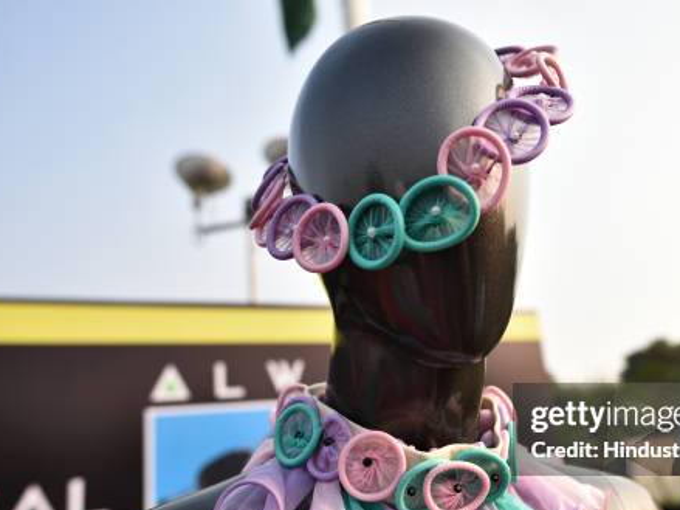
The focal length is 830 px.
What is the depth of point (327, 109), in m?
0.518
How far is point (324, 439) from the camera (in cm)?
52.4
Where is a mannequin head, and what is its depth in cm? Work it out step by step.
Location: (418, 292)
Edges: (394, 19), (428, 447)
Size in pixels = sqrt((428 - 394)^2 + (447 - 19)^2) = 429 px
Real size ≈ 26.3 cm
Depth = focal length * real size / size in pixels = 830 * 26.3 / 429 = 50.9 cm
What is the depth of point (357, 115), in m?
0.506
